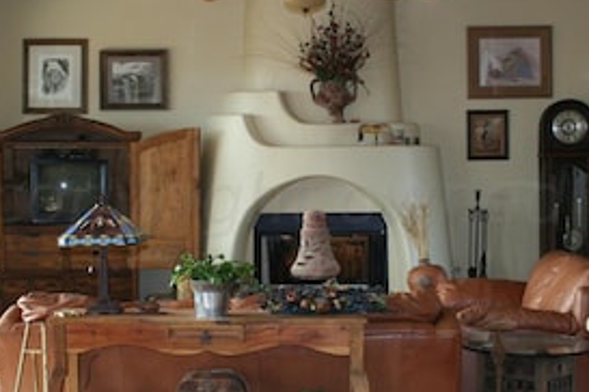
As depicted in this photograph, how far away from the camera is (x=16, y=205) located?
29.9 ft

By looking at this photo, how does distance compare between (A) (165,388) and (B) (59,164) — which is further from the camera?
(B) (59,164)

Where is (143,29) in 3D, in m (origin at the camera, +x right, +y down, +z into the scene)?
(-1.31, -1.44, 9.75)

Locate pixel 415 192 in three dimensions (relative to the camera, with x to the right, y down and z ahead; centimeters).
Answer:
(97, -3, 907)

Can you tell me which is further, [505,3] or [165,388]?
[505,3]

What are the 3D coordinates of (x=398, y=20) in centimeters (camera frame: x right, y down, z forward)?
(89, -151, 970)

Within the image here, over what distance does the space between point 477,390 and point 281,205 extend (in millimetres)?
4120

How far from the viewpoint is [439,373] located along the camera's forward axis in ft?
16.1

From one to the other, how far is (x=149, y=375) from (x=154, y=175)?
416cm

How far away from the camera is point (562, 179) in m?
9.47

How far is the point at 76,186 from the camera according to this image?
9143mm

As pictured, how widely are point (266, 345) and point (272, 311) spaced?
0.23 meters

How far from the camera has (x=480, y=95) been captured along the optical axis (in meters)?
9.65

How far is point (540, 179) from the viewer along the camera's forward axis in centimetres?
959

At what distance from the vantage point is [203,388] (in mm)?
4826

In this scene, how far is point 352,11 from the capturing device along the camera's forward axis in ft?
30.9

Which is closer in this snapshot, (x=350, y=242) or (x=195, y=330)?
(x=195, y=330)

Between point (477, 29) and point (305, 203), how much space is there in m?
2.09

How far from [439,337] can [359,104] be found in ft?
15.6

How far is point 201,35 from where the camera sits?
9727mm

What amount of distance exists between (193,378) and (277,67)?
4.97 m
